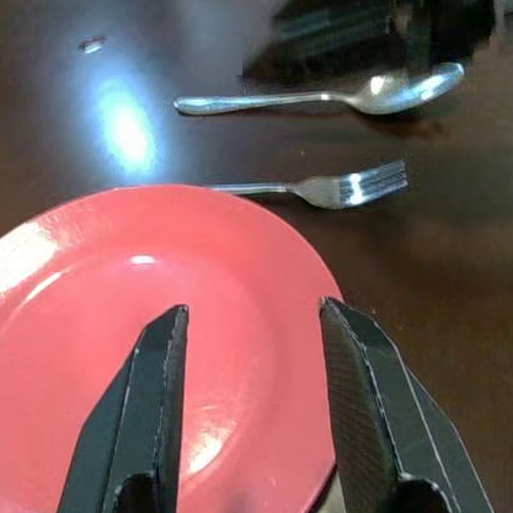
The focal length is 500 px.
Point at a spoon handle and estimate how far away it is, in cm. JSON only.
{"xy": [191, 105], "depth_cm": 37.7}
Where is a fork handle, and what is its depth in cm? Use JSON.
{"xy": [254, 187], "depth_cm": 30.4}
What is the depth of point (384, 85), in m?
0.318
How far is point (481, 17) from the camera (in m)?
0.202
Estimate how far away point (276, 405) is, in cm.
20.6
